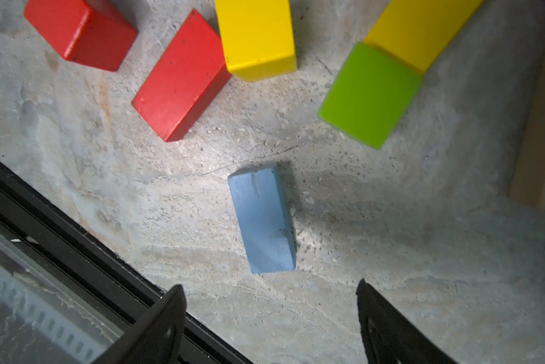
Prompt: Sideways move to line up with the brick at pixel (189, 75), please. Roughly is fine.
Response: 4 centimetres left.

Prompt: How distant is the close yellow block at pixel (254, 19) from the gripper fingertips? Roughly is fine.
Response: 11 centimetres.

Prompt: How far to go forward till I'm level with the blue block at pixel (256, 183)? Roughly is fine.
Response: 4 centimetres.

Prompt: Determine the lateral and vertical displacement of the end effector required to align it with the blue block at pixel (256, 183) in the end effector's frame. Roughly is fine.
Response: 1 centimetre left / 3 centimetres up.

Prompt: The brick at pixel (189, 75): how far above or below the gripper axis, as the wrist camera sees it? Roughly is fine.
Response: 8 centimetres up.

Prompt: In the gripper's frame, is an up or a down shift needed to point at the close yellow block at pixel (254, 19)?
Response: Move the gripper up.

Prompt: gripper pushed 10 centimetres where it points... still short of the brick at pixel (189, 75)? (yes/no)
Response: No.

